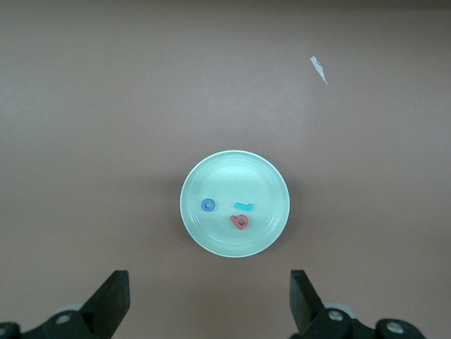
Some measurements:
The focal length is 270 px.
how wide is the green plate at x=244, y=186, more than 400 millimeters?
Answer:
no
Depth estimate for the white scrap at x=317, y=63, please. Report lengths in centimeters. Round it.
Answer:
I'd say 48 centimeters.
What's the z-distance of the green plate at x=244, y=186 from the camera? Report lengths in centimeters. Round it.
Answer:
That's 51 centimeters.
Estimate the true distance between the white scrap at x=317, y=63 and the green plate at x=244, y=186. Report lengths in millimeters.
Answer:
The distance is about 254 millimeters.
